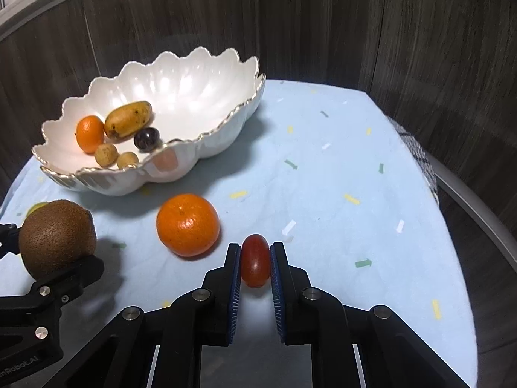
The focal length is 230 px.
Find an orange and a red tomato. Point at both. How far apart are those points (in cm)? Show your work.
Orange: at (187, 224), depth ≈ 14.4 cm
Red tomato: at (255, 261), depth ≈ 11.1 cm
Difference in the image plane ≈ 4.5 cm
Depth difference = 14.4 - 11.1 = 3.3 cm
Straight-line distance = √(difference in the image plane² + depth difference²) = √(4.5² + 3.3²) = 5.6 cm
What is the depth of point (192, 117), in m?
0.283
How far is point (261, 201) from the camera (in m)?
0.192
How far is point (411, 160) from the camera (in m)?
0.207
